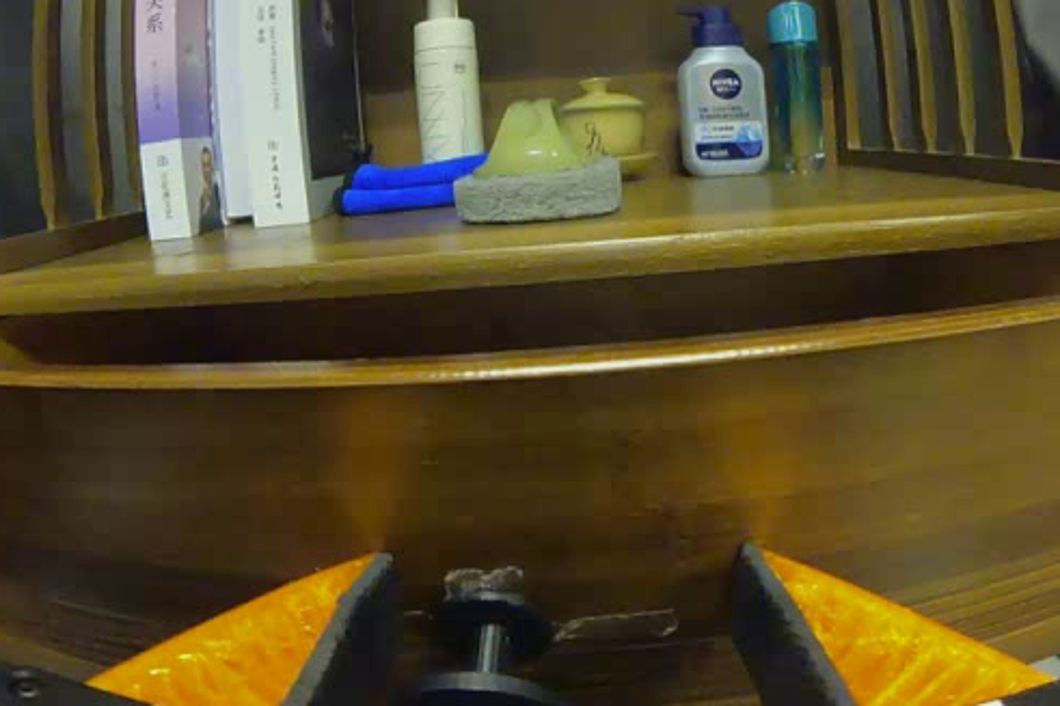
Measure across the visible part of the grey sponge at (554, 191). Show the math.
Physical size ≈ 7.3 cm
Endpoints: (455, 207), (620, 182)
Apparent size = sqrt((620 - 455)^2 + (207 - 182)^2) = 167 px
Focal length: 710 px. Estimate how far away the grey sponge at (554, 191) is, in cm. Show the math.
Distance = focal length * physical size / apparent size = 710 * 7.3 / 167 = 31.0 cm
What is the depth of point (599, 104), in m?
0.462
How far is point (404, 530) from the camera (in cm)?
13.6
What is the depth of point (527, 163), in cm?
30.0
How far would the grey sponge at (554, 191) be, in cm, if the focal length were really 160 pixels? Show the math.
Distance = focal length * physical size / apparent size = 160 * 7.3 / 167 = 7.0 cm
